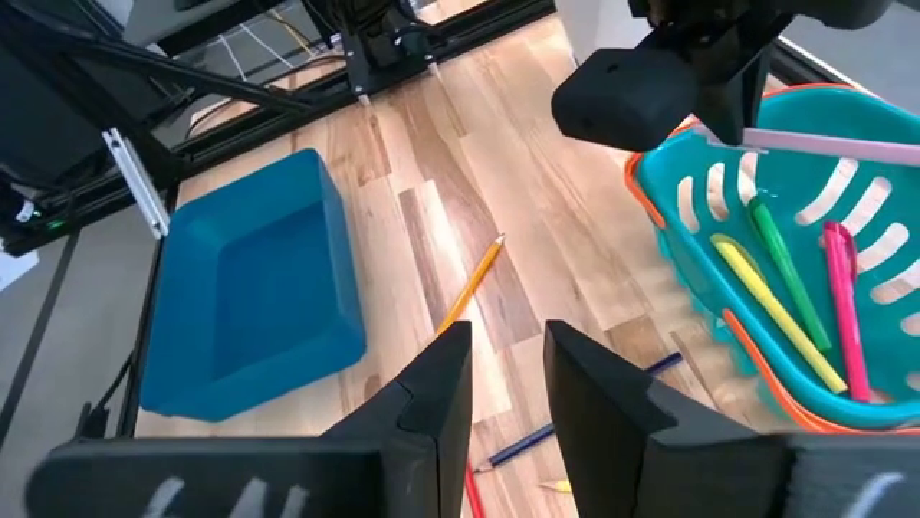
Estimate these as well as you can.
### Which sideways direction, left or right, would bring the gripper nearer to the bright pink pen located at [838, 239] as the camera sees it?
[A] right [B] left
A

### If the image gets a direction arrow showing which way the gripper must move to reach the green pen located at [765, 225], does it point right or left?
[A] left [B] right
B

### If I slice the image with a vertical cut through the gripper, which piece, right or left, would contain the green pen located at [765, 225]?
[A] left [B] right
B

